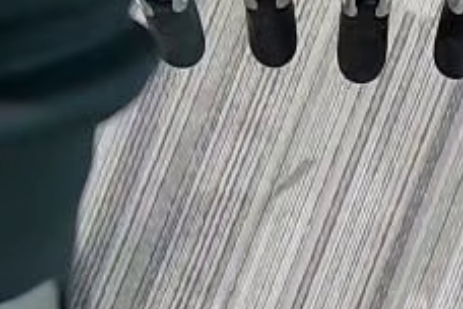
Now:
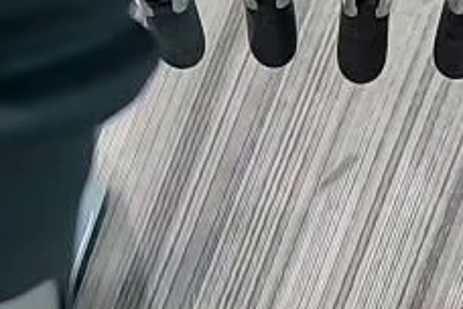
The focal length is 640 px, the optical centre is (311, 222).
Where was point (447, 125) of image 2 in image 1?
[405, 130]
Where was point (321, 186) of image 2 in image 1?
[277, 190]
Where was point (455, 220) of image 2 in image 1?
[413, 229]
